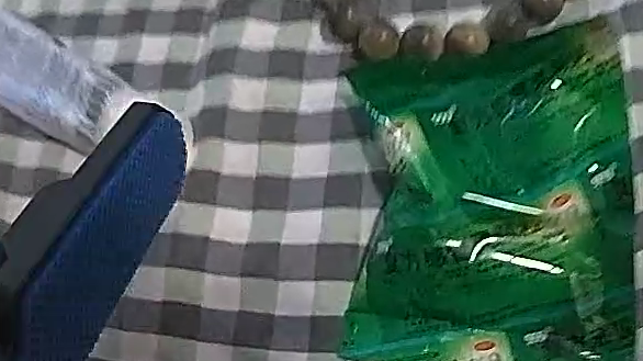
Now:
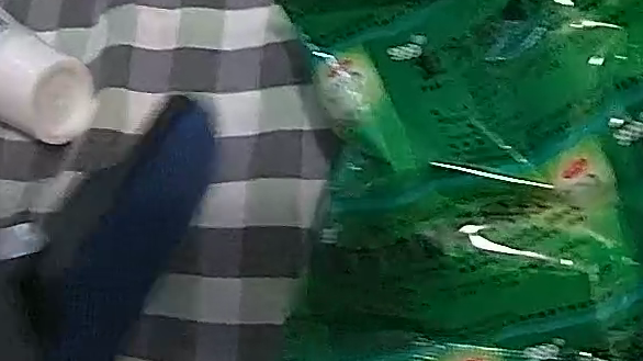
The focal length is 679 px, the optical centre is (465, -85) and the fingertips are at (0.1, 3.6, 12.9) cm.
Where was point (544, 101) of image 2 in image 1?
[541, 153]
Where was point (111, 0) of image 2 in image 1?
[207, 70]
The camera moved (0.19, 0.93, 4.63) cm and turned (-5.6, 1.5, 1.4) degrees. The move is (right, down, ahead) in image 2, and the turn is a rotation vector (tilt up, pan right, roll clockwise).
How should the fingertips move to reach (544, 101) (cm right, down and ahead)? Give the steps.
Same point in image 1: (541, 153)
Lens distortion: too large to triangulate
Estimated depth ≈ 10.4 cm
Right of the camera = (x − centre x) × depth ÷ focal length = (544 − 465) × 10.4 ÷ 679 = 1.2 cm
Down from the camera = (y − centre y) × depth ÷ focal length = (101 − (-85)) × 10.4 ÷ 679 = 2.8 cm
From the fingertips = (right, down, depth) − fingertips = (1.2, 2.8, 10.4) − (0.1, 3.6, 12.9) = (1.1, -0.8, -2.5) cm
Between the fingers? maybe
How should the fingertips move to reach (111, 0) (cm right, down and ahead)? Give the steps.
Same point in image 1: (207, 70)
Lens distortion: too large to triangulate
Estimated depth ≈ 13.9 cm
Right of the camera ≈ -8.1 cm
Down from the camera ≈ 1.9 cm
From the fingertips = (right, down, depth) − fingertips = (-8.1, 1.9, 13.9) − (0.1, 3.6, 12.9) = (-8.2, -1.7, 1.0) cm
Between the fingers? no
